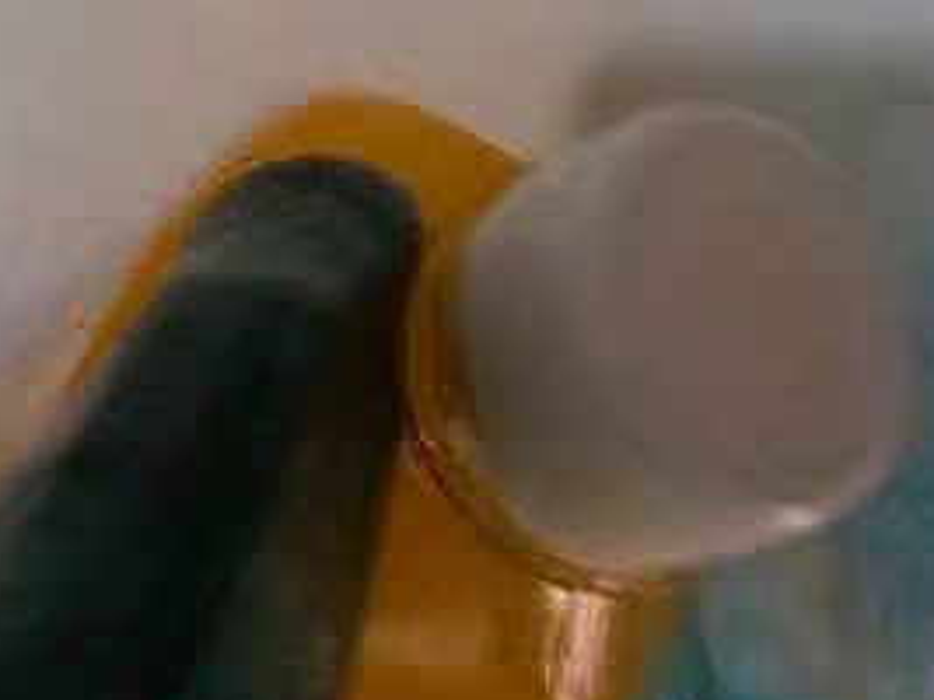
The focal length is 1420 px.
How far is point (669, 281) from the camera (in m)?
0.079
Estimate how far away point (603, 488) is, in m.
0.079
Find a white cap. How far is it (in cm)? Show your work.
Location: (680, 309)
Edges: (597, 140), (752, 549)
Size in the image = √((752 − 597)² + (549 − 140)²) = 437 px
Physical size ≈ 2.5 cm
Depth = focal length × physical size ÷ size in the image = 1420 × 2.5 ÷ 437 = 8.1 cm
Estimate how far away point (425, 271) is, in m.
0.093
